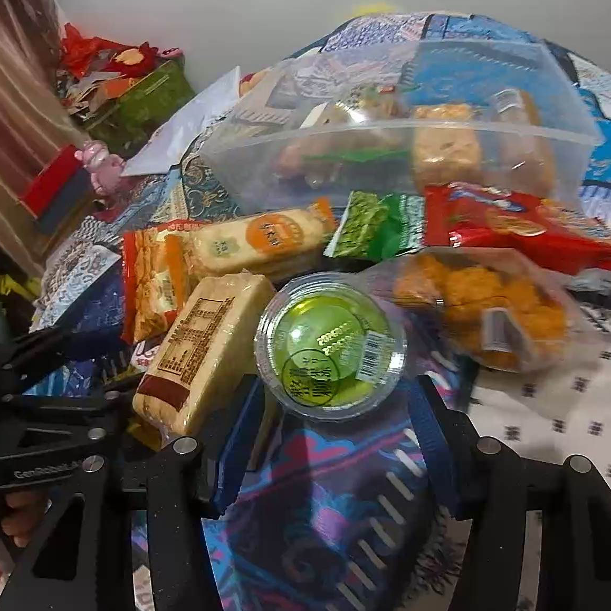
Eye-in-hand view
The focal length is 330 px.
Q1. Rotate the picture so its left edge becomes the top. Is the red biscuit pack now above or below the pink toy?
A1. below

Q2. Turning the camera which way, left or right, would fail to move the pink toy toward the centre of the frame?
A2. right

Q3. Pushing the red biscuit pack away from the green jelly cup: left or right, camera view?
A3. right

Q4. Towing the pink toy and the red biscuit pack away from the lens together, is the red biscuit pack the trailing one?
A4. yes

